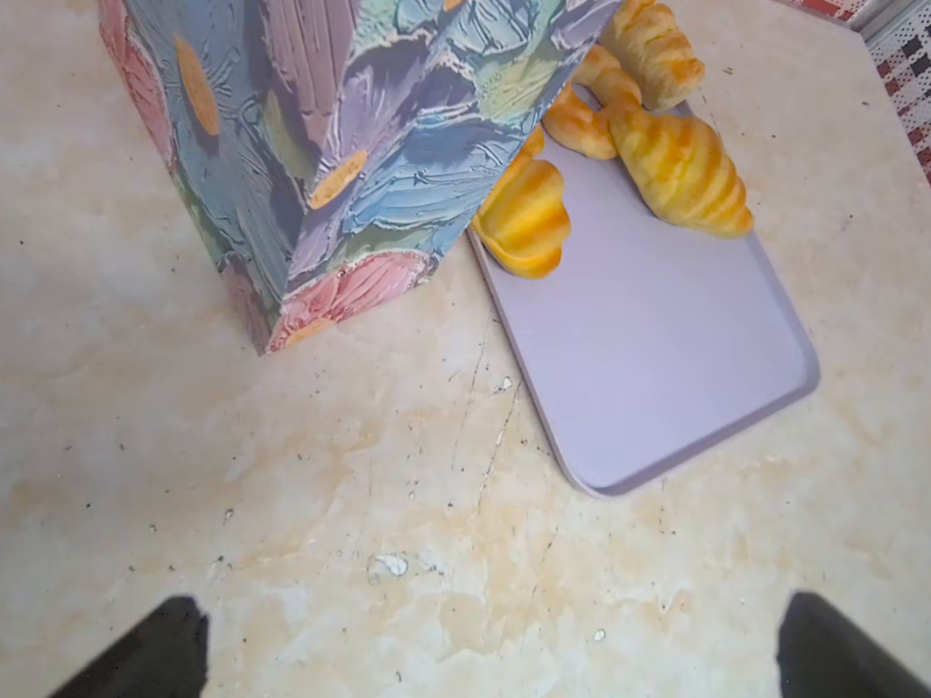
How far is the croissant seen at (x=680, y=166) displaced sideways from the gripper fingers in m?

Right: 0.15m.

Still short of the croissant seen at (x=680, y=166) after the jaws advance 0.29m straight ahead? (Y/N)

Y.

